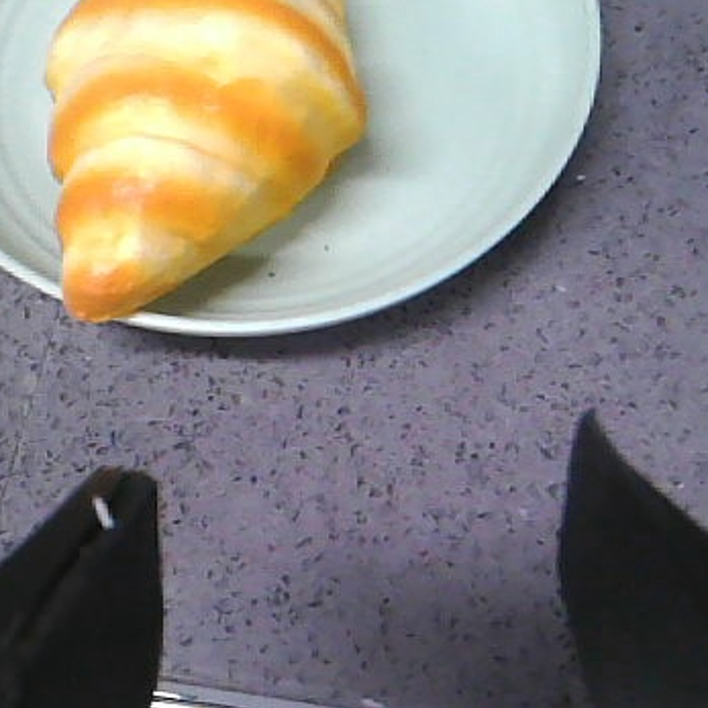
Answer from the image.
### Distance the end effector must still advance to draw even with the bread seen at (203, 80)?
13.9cm.

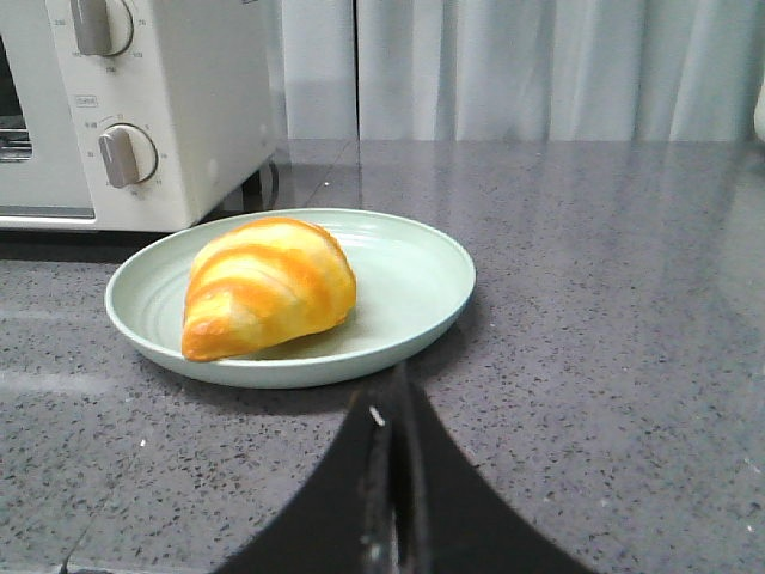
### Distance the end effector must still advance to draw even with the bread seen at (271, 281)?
14.5cm.

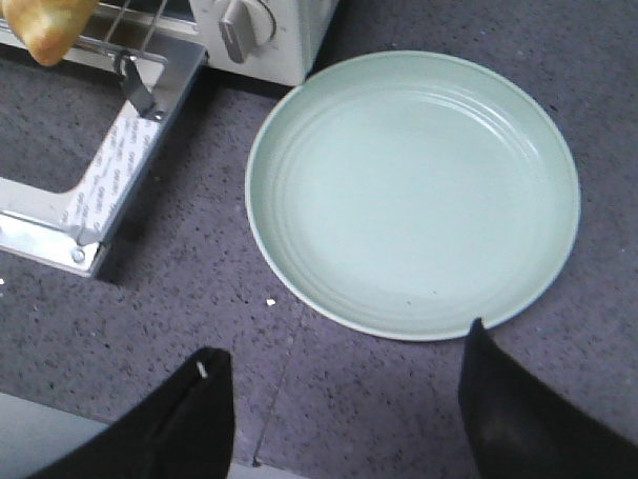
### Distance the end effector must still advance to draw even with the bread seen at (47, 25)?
19.2cm.

